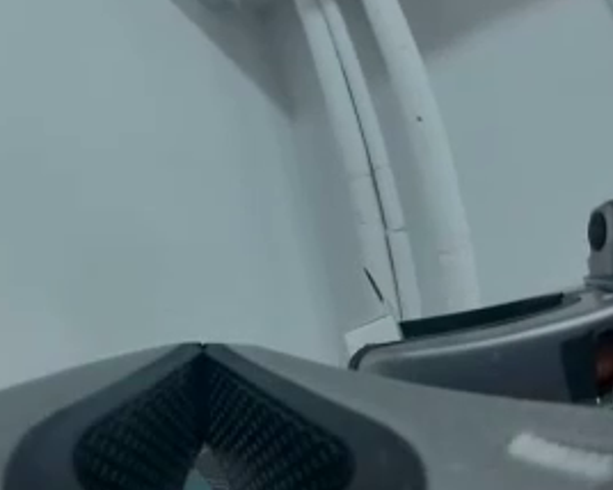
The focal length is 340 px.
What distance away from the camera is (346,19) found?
0.84 metres

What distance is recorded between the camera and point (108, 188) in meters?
0.62

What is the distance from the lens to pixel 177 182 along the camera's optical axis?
0.77 meters

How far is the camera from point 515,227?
869mm

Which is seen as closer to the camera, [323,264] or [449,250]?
[449,250]

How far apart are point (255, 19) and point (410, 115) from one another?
0.79m

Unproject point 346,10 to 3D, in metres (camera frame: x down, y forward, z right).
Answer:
(-0.624, 0.832, 0.145)

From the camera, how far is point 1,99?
43.8 cm

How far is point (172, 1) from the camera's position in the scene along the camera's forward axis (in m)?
0.82

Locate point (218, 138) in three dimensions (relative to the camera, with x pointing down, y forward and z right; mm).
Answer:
(-290, 893, -233)

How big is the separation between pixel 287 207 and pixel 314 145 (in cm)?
24.0

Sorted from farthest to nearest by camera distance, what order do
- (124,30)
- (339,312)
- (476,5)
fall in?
(339,312)
(476,5)
(124,30)

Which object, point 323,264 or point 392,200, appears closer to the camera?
point 392,200

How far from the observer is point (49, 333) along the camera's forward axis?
505mm

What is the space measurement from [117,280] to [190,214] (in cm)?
24.6

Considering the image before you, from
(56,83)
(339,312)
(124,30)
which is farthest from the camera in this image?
(339,312)

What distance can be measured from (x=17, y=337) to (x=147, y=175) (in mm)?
434

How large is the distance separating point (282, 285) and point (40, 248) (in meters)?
0.67

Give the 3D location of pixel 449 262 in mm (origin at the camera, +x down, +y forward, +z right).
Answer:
(42, 769, 305)

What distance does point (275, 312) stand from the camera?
0.99 metres

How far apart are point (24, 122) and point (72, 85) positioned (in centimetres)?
14.6

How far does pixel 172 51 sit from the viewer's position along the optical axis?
0.80 metres

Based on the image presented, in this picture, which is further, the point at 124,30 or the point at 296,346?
the point at 296,346
